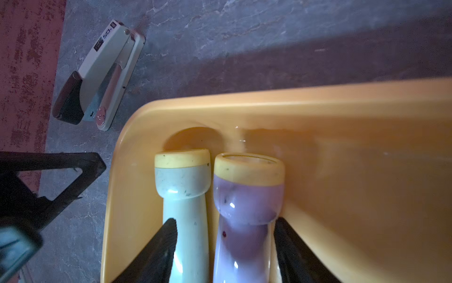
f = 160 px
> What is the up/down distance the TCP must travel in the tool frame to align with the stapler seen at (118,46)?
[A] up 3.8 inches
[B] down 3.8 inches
A
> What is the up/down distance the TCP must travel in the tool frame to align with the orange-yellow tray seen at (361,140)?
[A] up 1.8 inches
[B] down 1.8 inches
A
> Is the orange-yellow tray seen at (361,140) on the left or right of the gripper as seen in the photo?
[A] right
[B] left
A
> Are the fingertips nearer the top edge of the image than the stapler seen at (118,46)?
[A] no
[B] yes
A
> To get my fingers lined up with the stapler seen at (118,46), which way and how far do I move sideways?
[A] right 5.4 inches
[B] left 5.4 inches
B
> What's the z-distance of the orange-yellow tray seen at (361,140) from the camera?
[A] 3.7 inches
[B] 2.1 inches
A
